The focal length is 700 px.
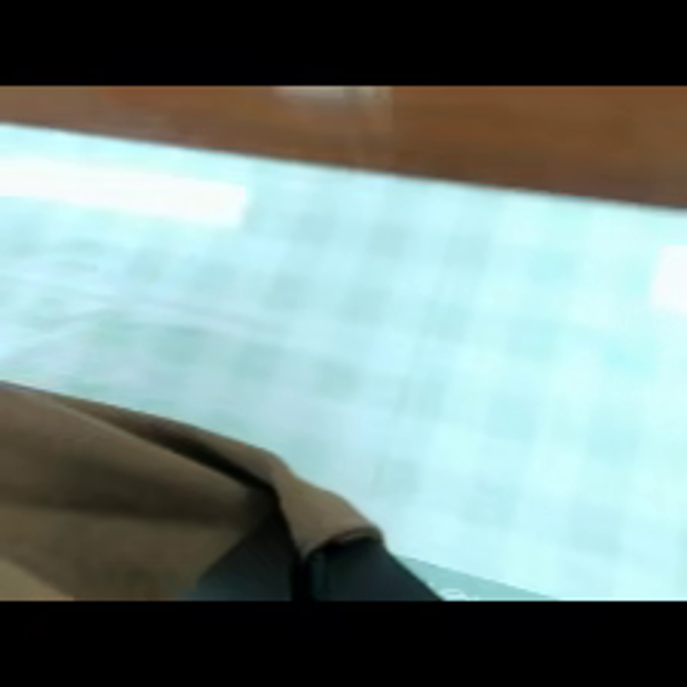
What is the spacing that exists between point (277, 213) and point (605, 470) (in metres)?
0.414

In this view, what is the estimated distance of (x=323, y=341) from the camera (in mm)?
674

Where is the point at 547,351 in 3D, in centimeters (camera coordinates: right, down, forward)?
(22.4, -2.7, 63.1)

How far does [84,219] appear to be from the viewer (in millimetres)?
793

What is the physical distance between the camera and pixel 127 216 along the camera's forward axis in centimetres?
78.5

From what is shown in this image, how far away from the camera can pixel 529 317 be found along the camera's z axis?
649 millimetres

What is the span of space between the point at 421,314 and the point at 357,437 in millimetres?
138

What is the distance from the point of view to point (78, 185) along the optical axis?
2.681 feet

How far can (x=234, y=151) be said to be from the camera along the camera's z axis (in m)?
0.801

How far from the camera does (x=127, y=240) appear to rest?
0.770 metres

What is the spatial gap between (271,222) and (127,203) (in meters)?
0.172

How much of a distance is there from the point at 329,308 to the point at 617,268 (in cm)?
27.2

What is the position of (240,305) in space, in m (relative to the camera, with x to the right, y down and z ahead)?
(-0.058, -0.077, 0.709)

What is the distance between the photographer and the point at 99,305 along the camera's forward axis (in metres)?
0.738

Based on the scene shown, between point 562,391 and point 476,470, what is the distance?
0.346ft

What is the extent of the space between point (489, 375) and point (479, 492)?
109 millimetres

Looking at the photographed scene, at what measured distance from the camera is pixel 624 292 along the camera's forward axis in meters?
0.645

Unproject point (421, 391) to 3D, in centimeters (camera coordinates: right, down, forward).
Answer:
(11.1, 0.8, 63.4)
